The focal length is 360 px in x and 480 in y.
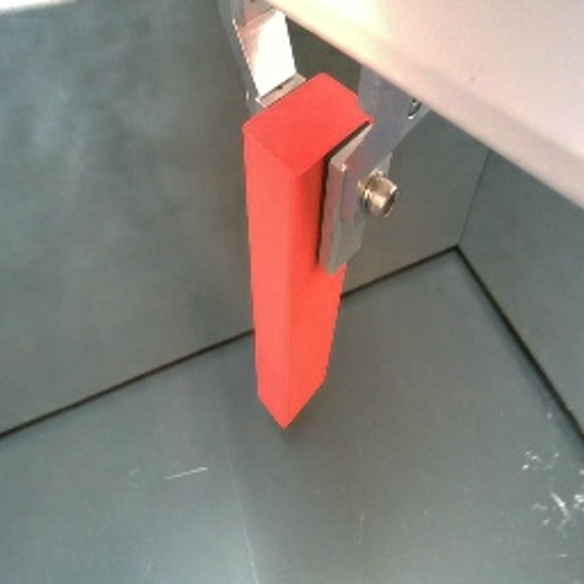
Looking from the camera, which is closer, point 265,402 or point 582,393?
point 265,402

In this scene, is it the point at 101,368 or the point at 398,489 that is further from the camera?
the point at 101,368

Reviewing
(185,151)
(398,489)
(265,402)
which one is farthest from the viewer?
(185,151)

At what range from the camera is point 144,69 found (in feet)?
0.84

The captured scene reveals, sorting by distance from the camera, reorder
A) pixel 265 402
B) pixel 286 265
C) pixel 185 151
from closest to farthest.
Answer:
pixel 286 265, pixel 265 402, pixel 185 151

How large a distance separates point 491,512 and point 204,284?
243 millimetres

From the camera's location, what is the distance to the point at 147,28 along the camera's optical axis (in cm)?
25.4

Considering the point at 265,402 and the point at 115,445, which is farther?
the point at 115,445

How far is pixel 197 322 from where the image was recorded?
290 millimetres

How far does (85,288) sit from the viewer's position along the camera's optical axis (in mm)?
264

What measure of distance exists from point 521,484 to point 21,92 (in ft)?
1.32

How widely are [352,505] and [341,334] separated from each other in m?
0.11

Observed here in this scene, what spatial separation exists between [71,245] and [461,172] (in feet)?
1.11

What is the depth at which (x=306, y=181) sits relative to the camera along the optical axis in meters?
0.13

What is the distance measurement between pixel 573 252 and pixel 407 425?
17.0cm

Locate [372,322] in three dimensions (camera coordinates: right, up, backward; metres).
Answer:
(0.078, -0.019, -0.317)

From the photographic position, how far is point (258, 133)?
130 mm

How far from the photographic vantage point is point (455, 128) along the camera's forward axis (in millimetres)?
329

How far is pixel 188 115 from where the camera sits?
0.27 m

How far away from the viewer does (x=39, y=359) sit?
0.26 meters

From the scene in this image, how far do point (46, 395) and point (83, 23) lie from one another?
202 mm

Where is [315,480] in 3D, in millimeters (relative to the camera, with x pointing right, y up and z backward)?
(22, -99, -254)

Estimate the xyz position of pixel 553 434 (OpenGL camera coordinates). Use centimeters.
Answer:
(20.4, -8.0, -27.0)
